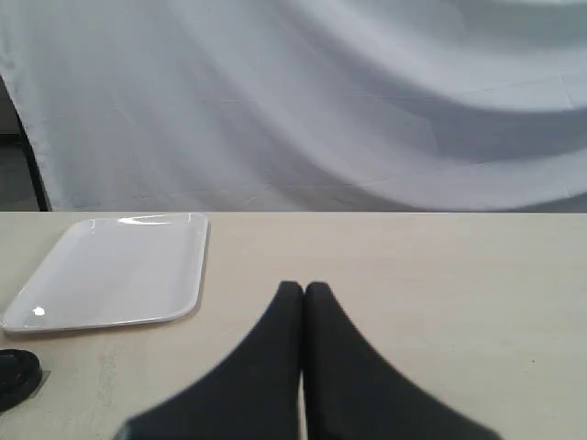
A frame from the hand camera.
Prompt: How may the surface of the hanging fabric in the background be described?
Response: Soft folds and creases

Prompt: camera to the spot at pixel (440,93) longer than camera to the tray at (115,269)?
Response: yes

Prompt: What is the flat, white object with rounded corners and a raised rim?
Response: A white tray

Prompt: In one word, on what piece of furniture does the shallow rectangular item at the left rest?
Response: Table

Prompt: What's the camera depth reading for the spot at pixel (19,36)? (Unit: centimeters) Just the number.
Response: 71

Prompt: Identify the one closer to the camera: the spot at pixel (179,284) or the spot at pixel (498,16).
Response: spot at pixel (179,284)

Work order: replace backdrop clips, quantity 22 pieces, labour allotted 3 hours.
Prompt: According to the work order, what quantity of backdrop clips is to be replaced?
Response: The work order specifies 22 pieces.

